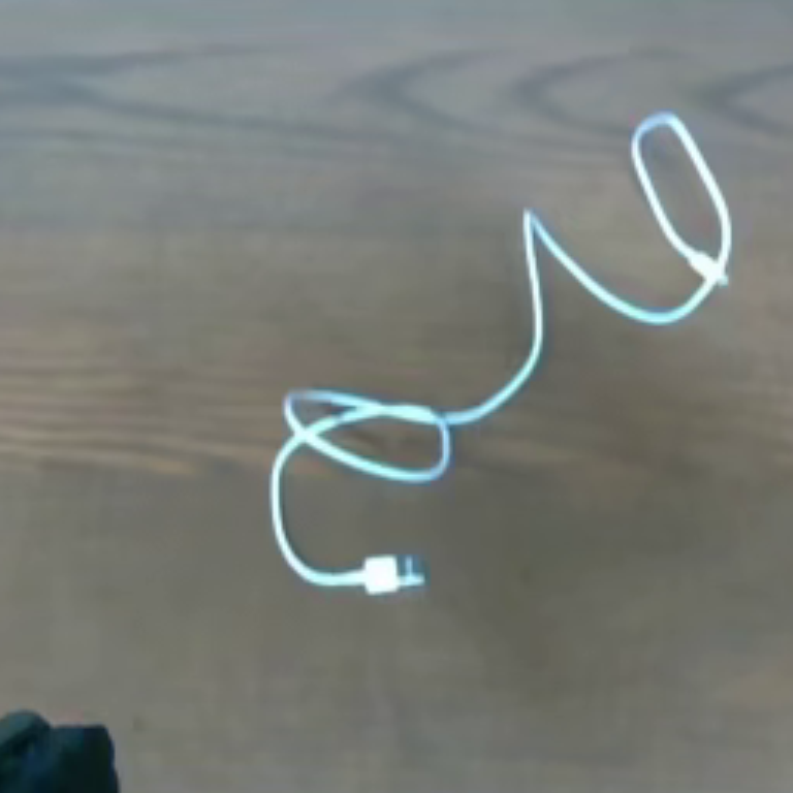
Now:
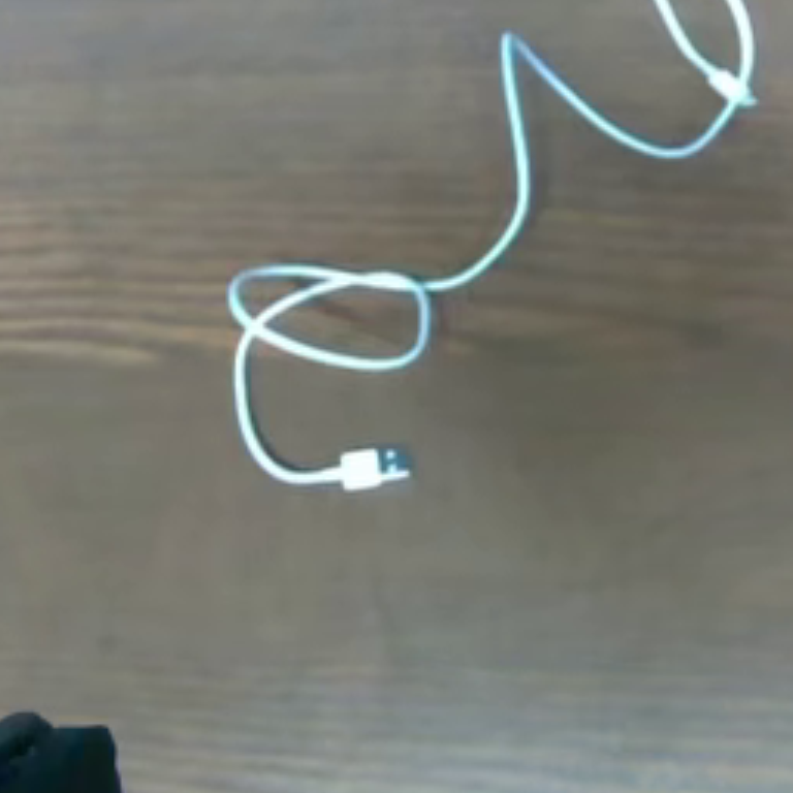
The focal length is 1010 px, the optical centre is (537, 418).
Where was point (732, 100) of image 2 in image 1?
[710, 279]
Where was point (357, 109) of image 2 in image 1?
[389, 269]
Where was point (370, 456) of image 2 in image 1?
[390, 563]
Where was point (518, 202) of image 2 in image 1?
[532, 351]
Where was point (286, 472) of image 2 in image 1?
[313, 573]
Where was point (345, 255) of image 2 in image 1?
[373, 389]
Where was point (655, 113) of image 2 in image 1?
[643, 285]
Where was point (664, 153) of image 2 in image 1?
[651, 318]
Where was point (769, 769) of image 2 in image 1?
out of view
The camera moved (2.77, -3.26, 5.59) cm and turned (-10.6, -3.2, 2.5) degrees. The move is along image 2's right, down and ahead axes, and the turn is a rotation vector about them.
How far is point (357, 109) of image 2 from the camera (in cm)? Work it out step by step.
Match in image 1: (389, 269)
Lens distortion: small
With the camera's turn undone = (389, 269) rotated by (10.6, 3.2, -2.5) degrees = (430, 78)
Shift in x = 430 - 357 = 73 px
Pixels from centre = 430 - 537 = -107 px
Depth = (focal length · move right - pixels from centre · move ahead) / shift = (1010 · 2.77 - (-107) · 5.59) / 73 = (2797.7 - (-598.13)) / 73 = 3395.83 / 73 = 46.5 cm
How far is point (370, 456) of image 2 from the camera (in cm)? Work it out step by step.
Match in image 1: (390, 563)
Lens distortion: small
With the camera's turn undone = (390, 563) rotated by (10.6, 3.2, -2.5) degrees = (451, 380)
Shift in x = 451 - 370 = 81 px
Pixels from centre = 451 - 537 = -86 px
Depth = (focal length · move right - pixels from centre · move ahead) / shift = (1010 · 2.77 - (-86) · 5.59) / 81 = (2797.7 - (-480.74)) / 81 = 3278.44 / 81 = 40.5 cm
